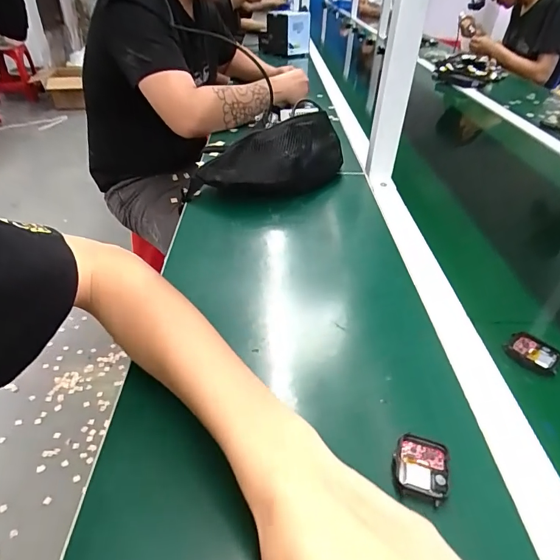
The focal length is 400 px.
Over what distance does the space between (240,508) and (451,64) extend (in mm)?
1586

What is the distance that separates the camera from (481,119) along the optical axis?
186.7 cm

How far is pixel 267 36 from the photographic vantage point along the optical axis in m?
1.63

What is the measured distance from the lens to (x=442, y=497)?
10.82 inches

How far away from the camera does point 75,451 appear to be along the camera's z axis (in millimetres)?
1061

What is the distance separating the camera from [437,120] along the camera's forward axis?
1990 mm

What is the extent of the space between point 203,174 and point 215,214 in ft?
0.24

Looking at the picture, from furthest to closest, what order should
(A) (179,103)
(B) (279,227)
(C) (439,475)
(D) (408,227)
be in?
1. (A) (179,103)
2. (D) (408,227)
3. (B) (279,227)
4. (C) (439,475)

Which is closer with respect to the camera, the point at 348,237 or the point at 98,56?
the point at 348,237

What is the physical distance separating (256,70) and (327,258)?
34.73 inches

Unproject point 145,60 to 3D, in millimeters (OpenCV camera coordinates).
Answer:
(-296, -484, 889)

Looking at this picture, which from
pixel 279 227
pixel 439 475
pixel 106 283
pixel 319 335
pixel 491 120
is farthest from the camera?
pixel 491 120

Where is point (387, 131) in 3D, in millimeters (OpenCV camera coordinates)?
(164, -227, 615)

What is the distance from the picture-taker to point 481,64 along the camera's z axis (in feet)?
4.57

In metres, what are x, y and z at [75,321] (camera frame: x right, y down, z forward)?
(-0.719, 0.146, 1.415)

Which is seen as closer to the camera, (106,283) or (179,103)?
(106,283)

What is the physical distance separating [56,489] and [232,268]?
879mm

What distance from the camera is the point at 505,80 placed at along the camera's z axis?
4.448 ft

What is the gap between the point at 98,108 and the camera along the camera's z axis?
102.9 cm

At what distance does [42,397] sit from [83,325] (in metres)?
0.29

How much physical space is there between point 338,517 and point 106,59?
1055mm

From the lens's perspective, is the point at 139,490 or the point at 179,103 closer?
the point at 139,490

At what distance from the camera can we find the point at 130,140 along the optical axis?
3.421 ft
